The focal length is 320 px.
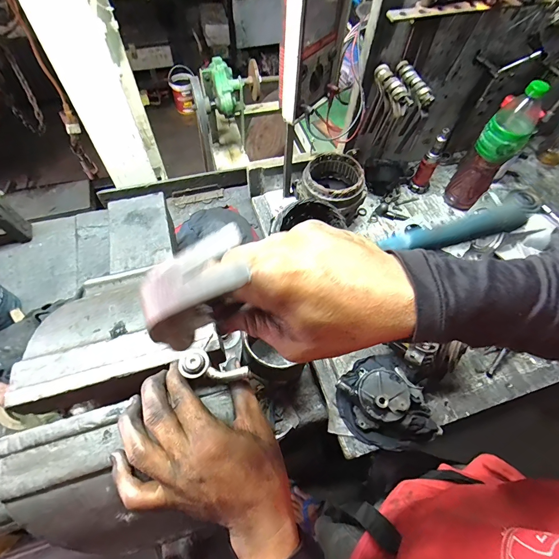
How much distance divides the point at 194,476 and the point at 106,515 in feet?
0.344

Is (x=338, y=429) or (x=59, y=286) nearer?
(x=338, y=429)

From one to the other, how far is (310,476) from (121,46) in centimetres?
151.7

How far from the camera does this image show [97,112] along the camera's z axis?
69.4 centimetres

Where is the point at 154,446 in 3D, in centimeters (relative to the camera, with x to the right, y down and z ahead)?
(-9.8, 13.0, 24.8)

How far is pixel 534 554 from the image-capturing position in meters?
0.242

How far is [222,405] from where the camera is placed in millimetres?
295

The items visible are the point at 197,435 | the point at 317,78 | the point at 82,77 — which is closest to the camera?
the point at 197,435

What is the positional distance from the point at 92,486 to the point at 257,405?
0.149 m

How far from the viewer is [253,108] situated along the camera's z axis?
3.740 feet

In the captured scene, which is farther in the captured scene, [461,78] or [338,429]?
[461,78]

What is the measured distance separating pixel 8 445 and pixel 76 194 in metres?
0.934

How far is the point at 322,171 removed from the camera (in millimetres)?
718

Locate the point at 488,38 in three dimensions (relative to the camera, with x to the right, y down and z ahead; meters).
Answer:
(0.395, -0.455, 0.601)

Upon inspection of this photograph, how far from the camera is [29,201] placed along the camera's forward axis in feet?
3.211

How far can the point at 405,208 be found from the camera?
0.762 meters

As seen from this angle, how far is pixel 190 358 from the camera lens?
0.951 feet

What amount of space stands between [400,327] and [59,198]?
1152 mm

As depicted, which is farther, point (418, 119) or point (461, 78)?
point (461, 78)

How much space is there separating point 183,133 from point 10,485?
2.246m

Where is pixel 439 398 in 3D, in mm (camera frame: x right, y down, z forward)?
(273, 203, 541)

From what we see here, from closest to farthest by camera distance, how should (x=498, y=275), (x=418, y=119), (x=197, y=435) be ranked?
(x=498, y=275) < (x=197, y=435) < (x=418, y=119)

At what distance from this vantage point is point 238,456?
24.4 cm
